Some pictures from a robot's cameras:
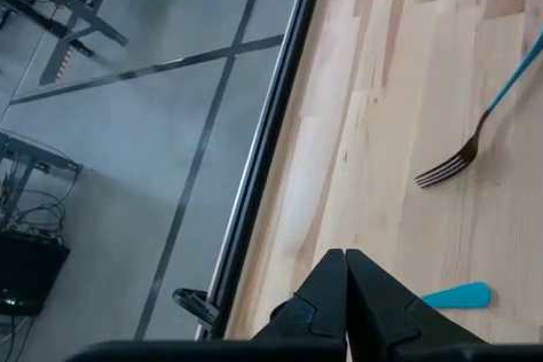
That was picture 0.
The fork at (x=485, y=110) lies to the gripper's right.
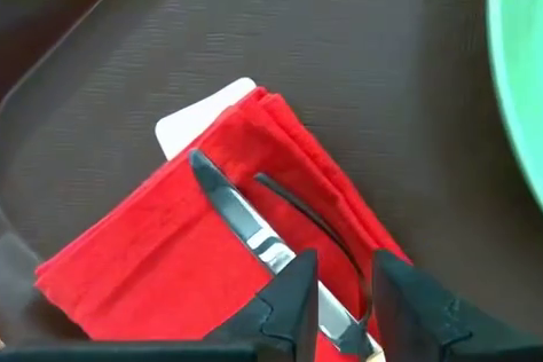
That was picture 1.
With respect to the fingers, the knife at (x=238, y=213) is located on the left.
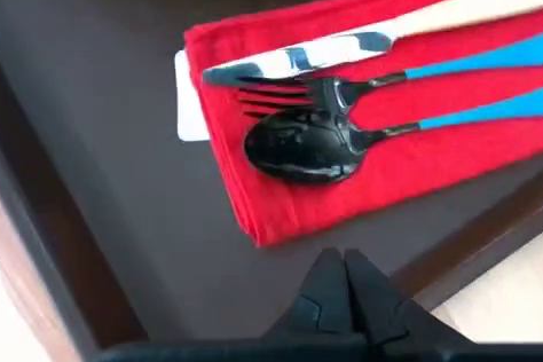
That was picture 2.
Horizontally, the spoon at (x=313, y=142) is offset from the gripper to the left.
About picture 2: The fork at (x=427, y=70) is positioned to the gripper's right.
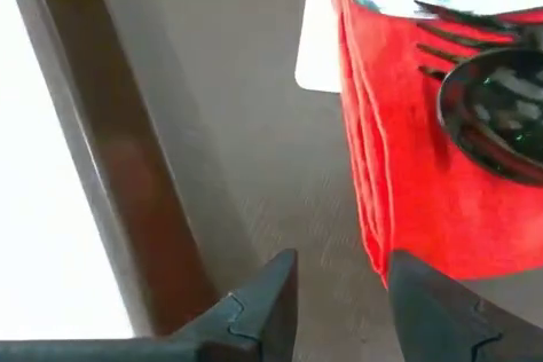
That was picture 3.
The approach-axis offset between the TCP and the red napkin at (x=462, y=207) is 1.6 cm.
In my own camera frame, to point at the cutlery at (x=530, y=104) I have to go up.
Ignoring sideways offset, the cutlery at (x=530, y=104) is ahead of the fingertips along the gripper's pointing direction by 2.4 cm.
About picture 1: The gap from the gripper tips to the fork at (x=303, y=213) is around 4.0 cm.
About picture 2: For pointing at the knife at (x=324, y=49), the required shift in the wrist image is up.
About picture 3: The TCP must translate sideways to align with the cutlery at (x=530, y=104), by 5.8 cm right.
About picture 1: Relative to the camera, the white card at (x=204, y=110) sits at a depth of 15.4 cm.
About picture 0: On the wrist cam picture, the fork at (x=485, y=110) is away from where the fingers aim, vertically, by 1.9 cm up.
